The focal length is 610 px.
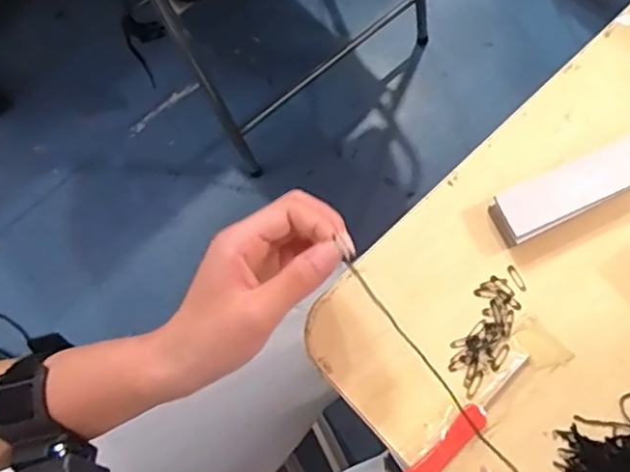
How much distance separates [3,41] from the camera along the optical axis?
1.37 m

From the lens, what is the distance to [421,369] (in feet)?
1.28

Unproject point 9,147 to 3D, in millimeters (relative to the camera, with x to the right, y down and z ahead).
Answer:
(-651, -191, 1343)

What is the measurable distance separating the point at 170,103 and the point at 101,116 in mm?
152

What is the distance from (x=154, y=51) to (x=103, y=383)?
1.05m

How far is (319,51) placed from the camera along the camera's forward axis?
1.31 m

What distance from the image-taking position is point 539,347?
15.40 inches

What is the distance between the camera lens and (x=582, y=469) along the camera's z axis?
366 mm

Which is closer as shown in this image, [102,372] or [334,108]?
[102,372]

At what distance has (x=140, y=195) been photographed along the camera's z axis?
1.29 m

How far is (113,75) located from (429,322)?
1104 mm

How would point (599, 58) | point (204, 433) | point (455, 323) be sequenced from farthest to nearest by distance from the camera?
point (204, 433) → point (599, 58) → point (455, 323)

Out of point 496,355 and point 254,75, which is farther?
point 254,75

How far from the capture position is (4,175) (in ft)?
4.35

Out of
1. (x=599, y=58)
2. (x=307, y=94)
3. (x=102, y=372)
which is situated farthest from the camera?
(x=307, y=94)

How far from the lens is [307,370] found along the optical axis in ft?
1.95

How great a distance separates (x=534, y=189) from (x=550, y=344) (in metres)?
0.10

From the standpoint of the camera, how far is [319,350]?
1.312 ft

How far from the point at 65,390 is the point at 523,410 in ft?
0.90

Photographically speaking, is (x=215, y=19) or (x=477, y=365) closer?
(x=477, y=365)

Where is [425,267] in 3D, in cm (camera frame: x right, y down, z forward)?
(7.5, 2.2, 41.1)

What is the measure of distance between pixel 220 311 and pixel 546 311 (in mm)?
214

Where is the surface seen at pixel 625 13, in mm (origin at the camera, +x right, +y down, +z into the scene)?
(243, -173, 450)
